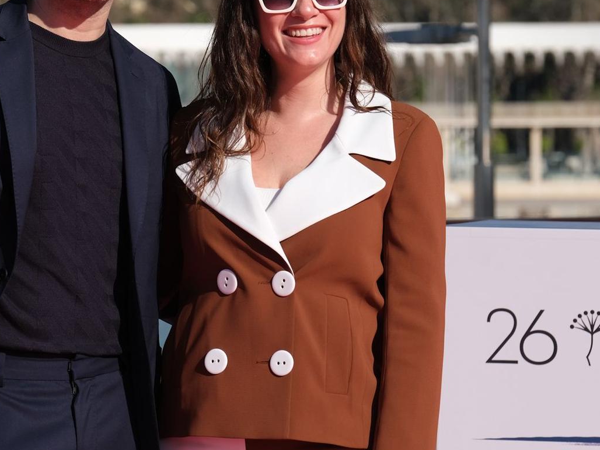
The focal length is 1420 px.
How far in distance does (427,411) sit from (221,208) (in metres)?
0.57

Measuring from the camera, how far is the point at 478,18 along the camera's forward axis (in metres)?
15.9

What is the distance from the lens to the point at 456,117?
131ft

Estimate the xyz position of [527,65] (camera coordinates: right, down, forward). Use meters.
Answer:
(7.98, -5.60, 50.25)

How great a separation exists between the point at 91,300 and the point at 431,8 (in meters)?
53.0

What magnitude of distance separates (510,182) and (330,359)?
108 ft

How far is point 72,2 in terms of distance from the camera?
2.87 meters

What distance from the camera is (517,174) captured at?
36.2 meters

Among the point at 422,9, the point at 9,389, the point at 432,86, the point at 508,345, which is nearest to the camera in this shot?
the point at 9,389

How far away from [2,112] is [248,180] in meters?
0.50

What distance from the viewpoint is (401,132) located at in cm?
289

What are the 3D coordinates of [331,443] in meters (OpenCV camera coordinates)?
(0.06, 0.42, 2.78)

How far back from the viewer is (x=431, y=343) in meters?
2.80

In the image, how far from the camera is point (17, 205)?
2.71 meters

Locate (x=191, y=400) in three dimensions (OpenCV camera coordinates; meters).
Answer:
(-0.22, 0.35, 2.82)

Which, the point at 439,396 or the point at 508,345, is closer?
the point at 439,396

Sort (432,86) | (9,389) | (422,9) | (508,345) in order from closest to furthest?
1. (9,389)
2. (508,345)
3. (432,86)
4. (422,9)

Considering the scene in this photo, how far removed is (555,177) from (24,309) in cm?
3417

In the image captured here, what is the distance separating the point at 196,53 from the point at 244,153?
33.6 meters

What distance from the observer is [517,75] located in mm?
50617

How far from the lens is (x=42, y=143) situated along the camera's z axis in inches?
109

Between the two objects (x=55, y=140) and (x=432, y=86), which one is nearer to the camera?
(x=55, y=140)
